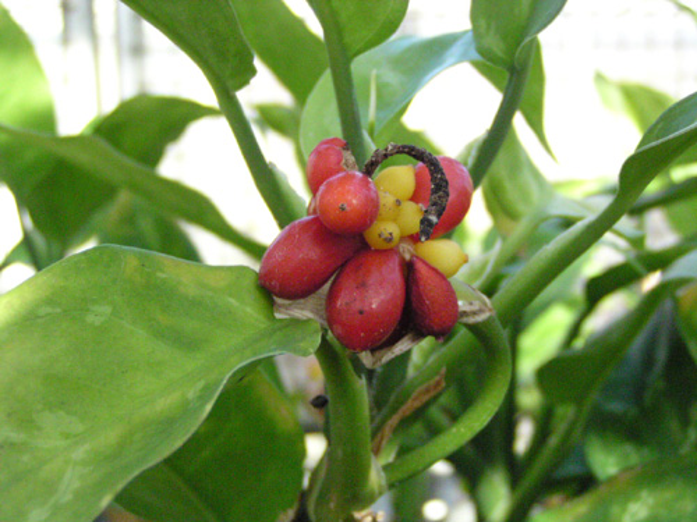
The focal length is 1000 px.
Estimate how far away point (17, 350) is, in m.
0.115
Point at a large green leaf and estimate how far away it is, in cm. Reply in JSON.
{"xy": [388, 82], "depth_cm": 16.8}
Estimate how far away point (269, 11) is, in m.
0.187
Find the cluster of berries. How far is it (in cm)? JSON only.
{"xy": [371, 249], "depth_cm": 12.0}
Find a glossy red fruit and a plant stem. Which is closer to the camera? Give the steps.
Glossy red fruit: at (304, 258), depth ≈ 11.7 cm
Plant stem: at (471, 414), depth ≈ 13.9 cm
Compare the depths: 11.7 < 13.9
Closer: glossy red fruit
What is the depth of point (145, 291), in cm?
12.2
